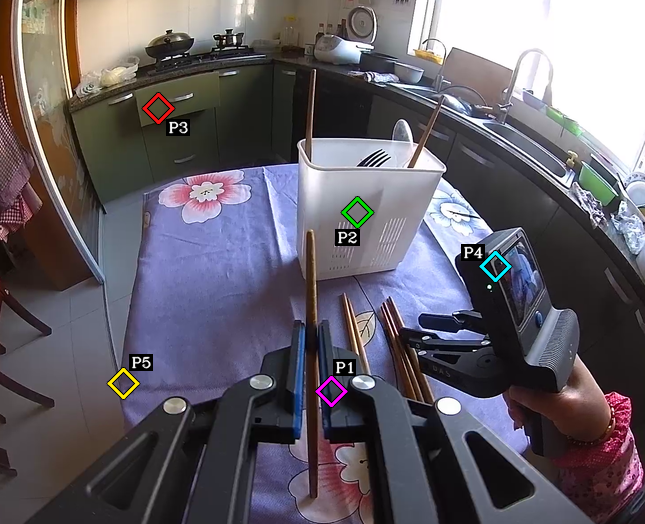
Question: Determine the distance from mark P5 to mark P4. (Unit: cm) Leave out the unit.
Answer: 34.7

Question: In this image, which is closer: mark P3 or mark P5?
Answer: mark P5

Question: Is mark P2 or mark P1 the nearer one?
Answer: mark P1

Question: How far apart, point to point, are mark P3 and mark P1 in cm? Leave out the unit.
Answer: 158.5

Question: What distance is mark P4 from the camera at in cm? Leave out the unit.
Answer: 14.7

